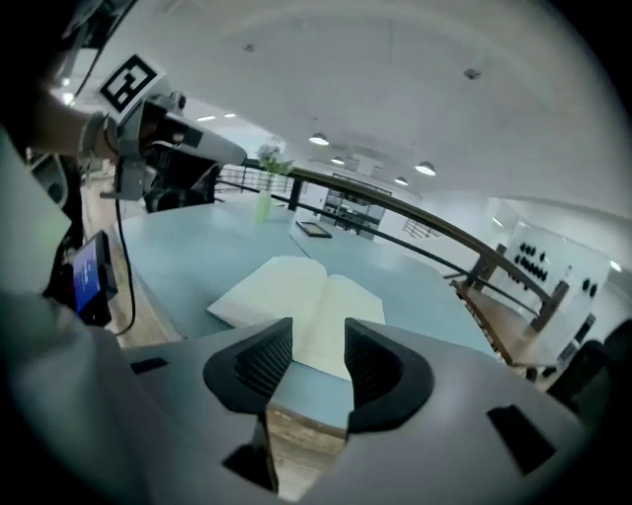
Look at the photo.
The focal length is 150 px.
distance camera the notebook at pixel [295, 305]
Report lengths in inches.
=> About 10.0 in from the camera.
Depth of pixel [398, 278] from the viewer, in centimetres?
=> Somewhere near 47.7 cm.
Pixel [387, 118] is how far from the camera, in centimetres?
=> I'd say 294.3 cm.
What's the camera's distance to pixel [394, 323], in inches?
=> 10.9 in or so.
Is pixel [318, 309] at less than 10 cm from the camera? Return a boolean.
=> false
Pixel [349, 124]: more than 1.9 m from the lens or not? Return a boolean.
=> true
